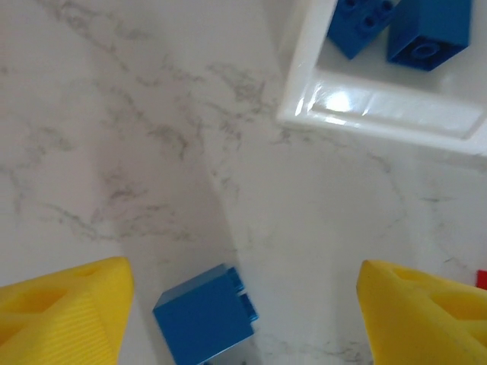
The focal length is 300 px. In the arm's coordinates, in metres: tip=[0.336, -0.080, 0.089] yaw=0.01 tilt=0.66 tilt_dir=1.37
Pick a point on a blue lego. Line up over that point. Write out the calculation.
Blue lego: pixel (205, 315)
Where the gripper would land: (224, 249)
Error right in the picture ≈ -0.011 m
Error up in the picture ≈ -0.027 m
Picture right, in the arm's axes = (cos(yaw), sin(yaw)) = (cos(0.01), sin(0.01)) = (1.000, 0.010)
Picture up, in the arm's axes = (-sin(yaw), cos(yaw)) = (-0.010, 1.000)
Move = error right × picture right + error up × picture up = -0.011 × (1.000, 0.010) + (-0.027) × (-0.010, 1.000) = (-0.011, -0.027) m
Target = tip + move = (0.336, -0.080) + (-0.011, -0.027) = (0.325, -0.107) m
Length of the move = √((-0.011)² + (-0.027)²) = 0.029 m
Lined up to begin with (within 0.02 m)? 0.029 ≥ 0.02, so no
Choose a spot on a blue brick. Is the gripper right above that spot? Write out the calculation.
Blue brick: pixel (359, 20)
Where the gripper would land: (224, 249)
Error right in the picture ≈ 0.075 m
Error up in the picture ≈ 0.134 m
Picture right, in the arm's axes = (cos(yaw), sin(yaw)) = (cos(0.01), sin(0.01)) = (1.000, 0.010)
Picture up, in the arm's axes = (-sin(yaw), cos(yaw)) = (-0.010, 1.000)
Move = error right × picture right + error up × picture up = 0.075 × (1.000, 0.010) + 0.134 × (-0.010, 1.000) = (0.074, 0.135) m
Target = tip + move = (0.336, -0.080) + (0.074, 0.135) = (0.410, 0.055) m
Length of the move = √(0.074² + 0.135²) = 0.154 m
Lined up (within 0.02 m)? 0.154 ≥ 0.02, so no
